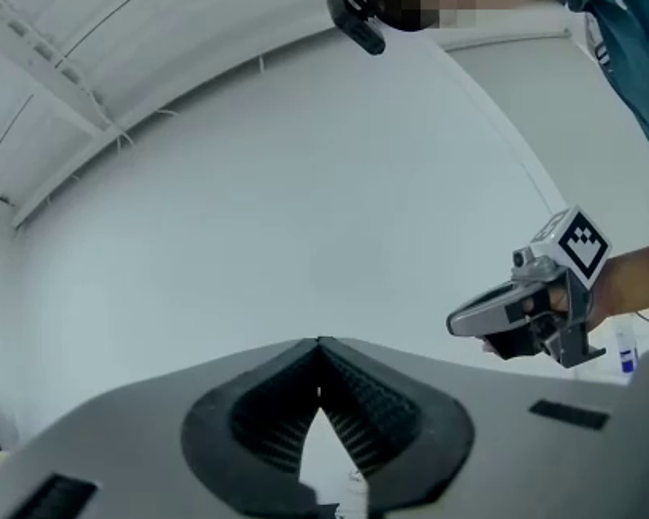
1. Report the depth value at point (99, 192). (Unit: centimeters) Number only.
120.3
2. What is the depth value of point (280, 115), in centimeters? Number only.
98.2
3. If you measured straight from point (280, 115) to point (481, 46) with a ruler, what would you get, in centimeters? Number only.
141.4
4. I'm checking: point (300, 72) further than 45 cm from the camera? Return a boolean.
True
